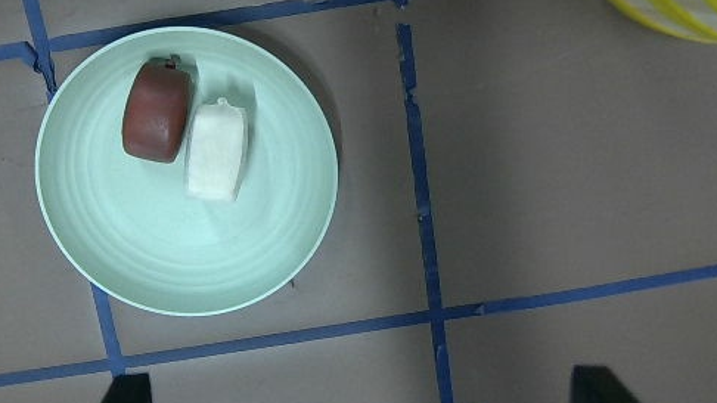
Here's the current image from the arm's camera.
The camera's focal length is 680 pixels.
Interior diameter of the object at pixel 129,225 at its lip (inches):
7 in
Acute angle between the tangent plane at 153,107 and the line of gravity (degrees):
77°
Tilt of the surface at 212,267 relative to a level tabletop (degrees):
20°
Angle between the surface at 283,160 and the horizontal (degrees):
9°
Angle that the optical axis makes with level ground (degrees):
71°
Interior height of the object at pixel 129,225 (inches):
1 in
